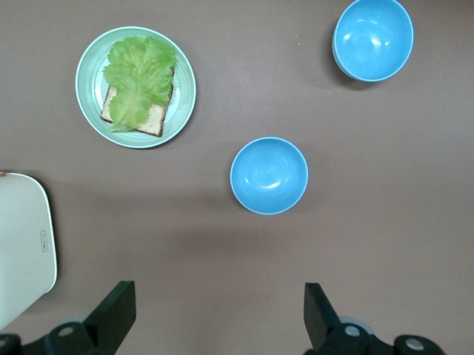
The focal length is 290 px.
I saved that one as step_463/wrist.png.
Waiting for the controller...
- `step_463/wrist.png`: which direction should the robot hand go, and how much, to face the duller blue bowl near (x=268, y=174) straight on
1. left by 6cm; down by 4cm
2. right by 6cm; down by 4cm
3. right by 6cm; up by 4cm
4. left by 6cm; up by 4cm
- 3
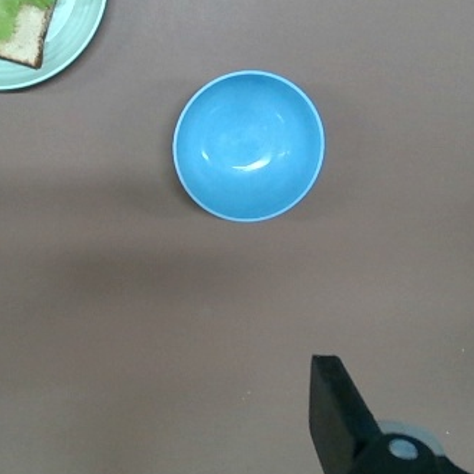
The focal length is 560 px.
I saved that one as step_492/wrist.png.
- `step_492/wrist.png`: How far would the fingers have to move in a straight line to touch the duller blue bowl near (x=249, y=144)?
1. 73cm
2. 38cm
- 2
